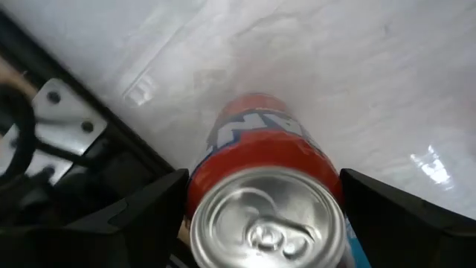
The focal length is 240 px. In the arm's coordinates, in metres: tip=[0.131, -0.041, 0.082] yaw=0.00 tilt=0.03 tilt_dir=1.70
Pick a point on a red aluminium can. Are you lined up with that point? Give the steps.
Red aluminium can: at (290, 150)
Spot straight below the gripper: (262, 178)
Offset right in the picture ≈ 0.007 m
Offset up in the picture ≈ 0.023 m
Picture right, in the arm's axes = (cos(yaw), sin(yaw)) = (cos(0.00), sin(0.00)) = (1.000, 0.000)
Picture up, in the arm's axes = (-sin(yaw), cos(yaw)) = (0.000, 1.000)
Move = offset right × picture right + offset up × picture up = 0.007 × (1.000, 0.000) + 0.023 × (0.000, 1.000) = (0.007, 0.023) m
Target = tip + move = (0.131, -0.041) + (0.007, 0.023) = (0.138, -0.018) m
Distance to move = √(0.007² + 0.023²) = 0.024 m
Lined up (within 0.02 m)? 0.024 ≥ 0.02, so no
